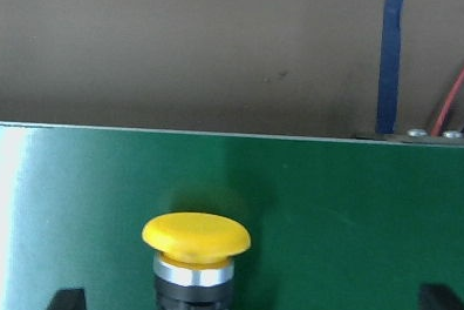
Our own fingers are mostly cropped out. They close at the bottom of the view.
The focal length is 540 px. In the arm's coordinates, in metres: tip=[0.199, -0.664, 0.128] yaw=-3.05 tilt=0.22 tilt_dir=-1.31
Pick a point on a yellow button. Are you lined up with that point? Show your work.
Yellow button: pixel (197, 240)
Going straight down, the gripper lands at: (244, 260)
Error right in the picture ≈ -0.017 m
Error up in the picture ≈ 0.012 m
Picture right, in the arm's axes = (cos(yaw), sin(yaw)) = (cos(-3.05), sin(-3.05)) = (-0.996, -0.091)
Picture up, in the arm's axes = (-sin(yaw), cos(yaw)) = (0.091, -0.996)
Move = error right · picture right + error up · picture up = -0.017 · (-0.996, -0.091) + 0.012 · (0.091, -0.996) = (0.018, -0.010) m
New position = tip + move = (0.199, -0.664) + (0.018, -0.010) = (0.217, -0.674) m
Length of the move = √(0.018² + (-0.010)²) = 0.021 m
Lined up (within 0.02 m)? 0.021 ≥ 0.02, so no
